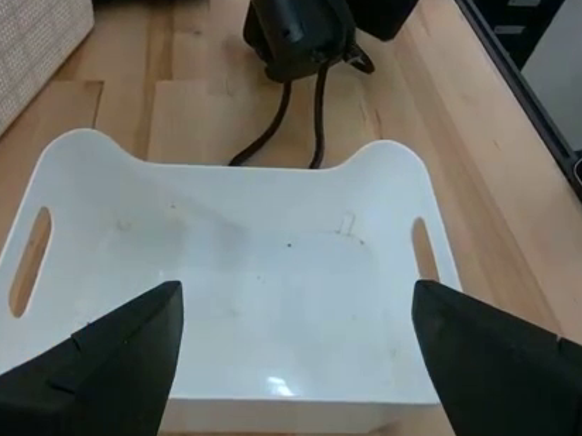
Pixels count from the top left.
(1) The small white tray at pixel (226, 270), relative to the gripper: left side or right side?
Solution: left
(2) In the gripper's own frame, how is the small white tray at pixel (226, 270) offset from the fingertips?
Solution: 3.1 cm left, 7.3 cm down, 16.1 cm forward
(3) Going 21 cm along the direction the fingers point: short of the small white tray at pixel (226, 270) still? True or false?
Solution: False
